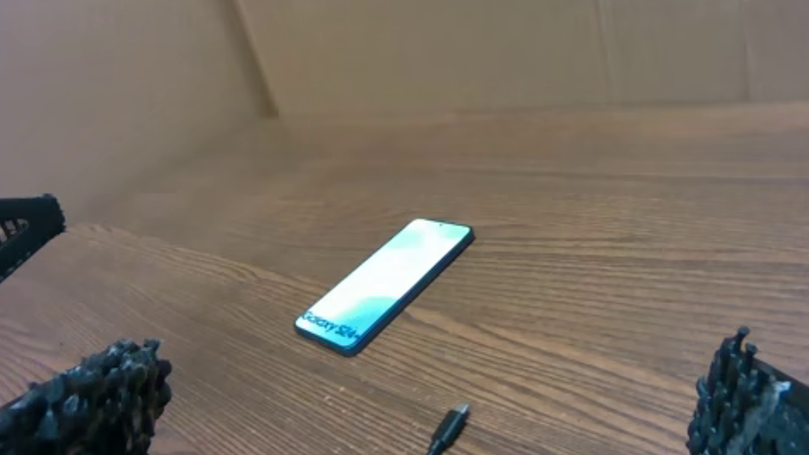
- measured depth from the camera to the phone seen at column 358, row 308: 434 millimetres
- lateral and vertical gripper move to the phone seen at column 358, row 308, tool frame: 64 millimetres left; 207 millimetres down
